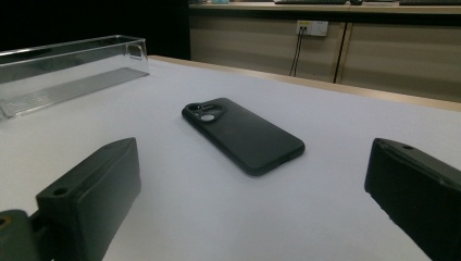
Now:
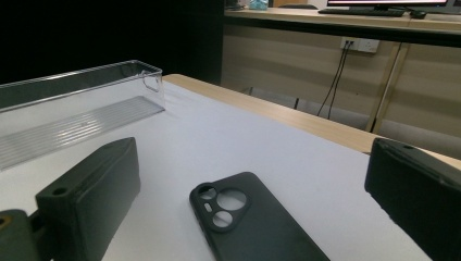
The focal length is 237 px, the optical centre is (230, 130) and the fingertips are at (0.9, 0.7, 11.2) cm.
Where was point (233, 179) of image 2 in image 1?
[213, 101]
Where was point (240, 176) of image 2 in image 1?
[218, 100]
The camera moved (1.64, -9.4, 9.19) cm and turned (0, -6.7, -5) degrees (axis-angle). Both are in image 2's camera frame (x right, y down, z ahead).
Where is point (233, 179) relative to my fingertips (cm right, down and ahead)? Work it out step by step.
In image 1: (213, 101)
Lens distortion: small
Corrected for the turn = (213, 101) rotated by (0, 6.7, 5) degrees = (243, 101)
Parallax in y = 101 - 179 = -78 px
Pixels from centre = 101 - 130 = -29 px
Depth = (focal length × move down - pixels from centre × move ahead) / parallax = (237 × (-9.4) - (-29) × 9.19) / (-78) = (-2227.8 - (-266.51)) / (-78) = -1961.29 / (-78) = 25.1 cm
Right of the camera = (x - centre x) × depth / focal length = (233 - 230) × 25.1 / 237 = 0.3 cm
Down from the camera = (y - centre y) × depth / focal length = (179 - 130) × 25.1 / 237 = 5.2 cm
From the fingertips = (right, down, depth) - fingertips = (0.3, 5.2, 25.1) - (0.9, 0.7, 11.2) = (-0.6, 4.5, 13.9) cm
Between the fingers? no
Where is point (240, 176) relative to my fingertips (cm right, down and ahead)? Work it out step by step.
In image 1: (218, 100)
Lens distortion: small
Corrected for the turn = (218, 100) rotated by (0, 6.7, 5) degrees = (248, 100)
Parallax in y = 100 - 176 = -76 px
Pixels from centre = 100 - 130 = -30 px
Depth = (focal length × move down - pixels from centre × move ahead) / parallax = (237 × (-9.4) - (-30) × 9.19) / (-76) = (-2227.8 - (-275.7)) / (-76) = -1952.1 / (-76) = 25.7 cm
Right of the camera ≈ 1.2 cm
Down from the camera ≈ 5.1 cm
From the fingertips = (right, down, depth) - fingertips = (1.2, 5.1, 25.7) - (0.9, 0.7, 11.2) = (0.3, 4.4, 14.5) cm
Between the fingers? no
